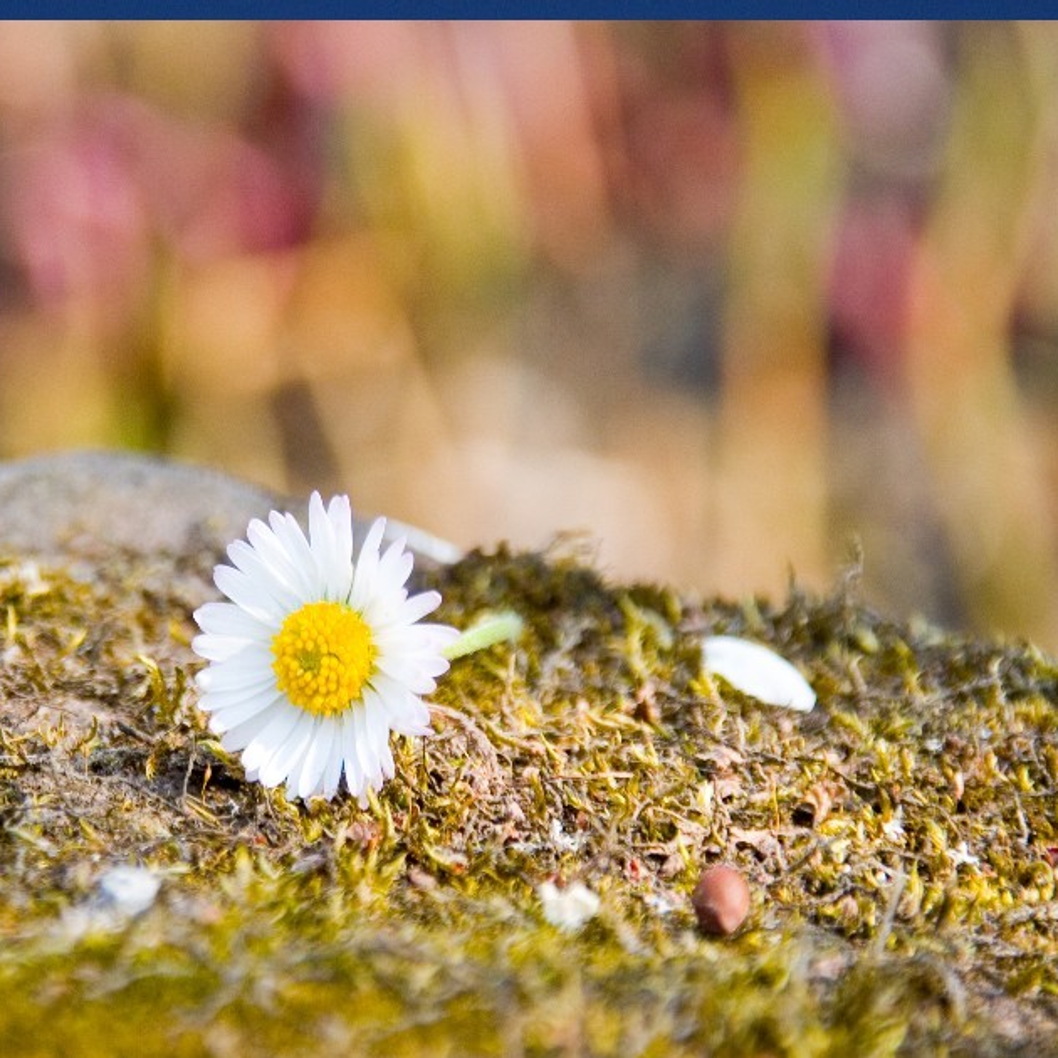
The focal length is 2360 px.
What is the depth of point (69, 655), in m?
0.197
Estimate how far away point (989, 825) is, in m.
0.187
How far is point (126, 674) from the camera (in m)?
0.195
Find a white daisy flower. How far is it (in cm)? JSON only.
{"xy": [318, 652], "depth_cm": 17.9}
